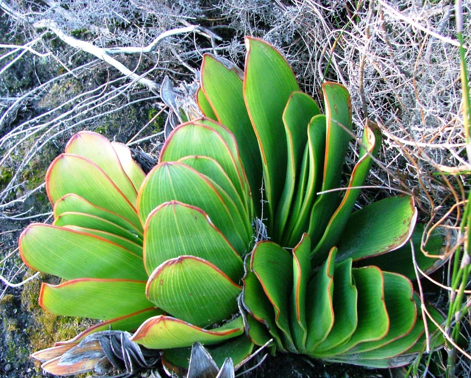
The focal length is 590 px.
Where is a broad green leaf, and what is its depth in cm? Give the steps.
Position in the image: (269, 111)
Edges: (263, 41), (272, 227)
Apparent span = √((272 − 263)² + (227 − 41)²) = 186 px
Actual span ≈ 17.9 cm
Depth = focal length × actual span ÷ apparent span = 590 × 17.9 ÷ 186 = 56.8 cm
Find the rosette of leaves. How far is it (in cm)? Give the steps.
Position in the image: (211, 241)
Edges: (28, 227), (440, 246)
Apparent span = √((440 − 28)² + (246 − 227)²) = 412 px
Actual span ≈ 37.4 cm
Depth = focal length × actual span ÷ apparent span = 590 × 37.4 ÷ 412 = 53.6 cm
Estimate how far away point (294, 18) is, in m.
0.709
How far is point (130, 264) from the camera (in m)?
0.552
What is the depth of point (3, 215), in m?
0.719
